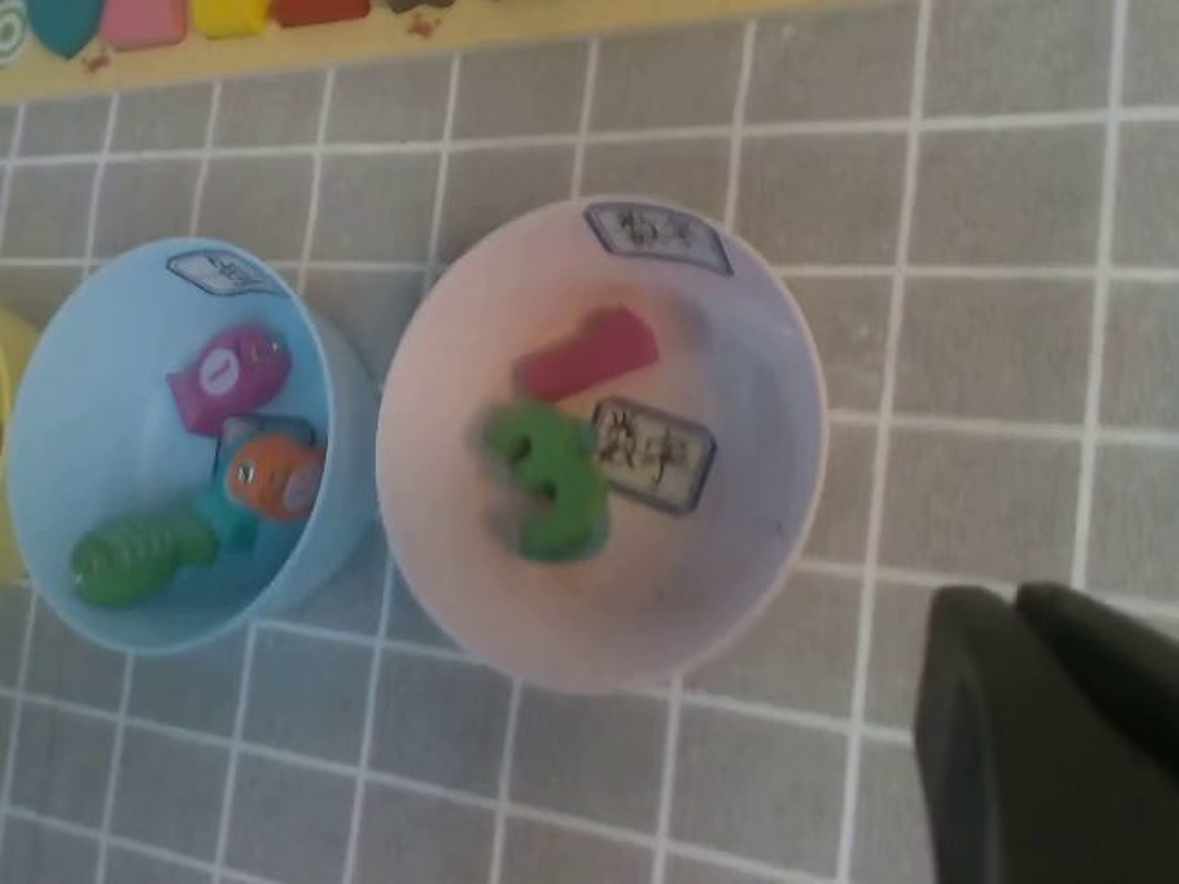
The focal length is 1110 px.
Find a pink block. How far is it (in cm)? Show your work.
Position in the image: (619, 345)
Edges: (521, 379), (651, 328)
Span in pixels = sqrt((651 - 521)**2 + (379 - 328)**2) = 140 px
Real span ~ 4.1 cm
Distance from the camera = focal length * real span / span in pixels = 1110 * 4.1 / 140 = 32.5 cm
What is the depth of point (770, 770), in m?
0.296
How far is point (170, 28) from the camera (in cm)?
40.9
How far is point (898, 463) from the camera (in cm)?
29.2
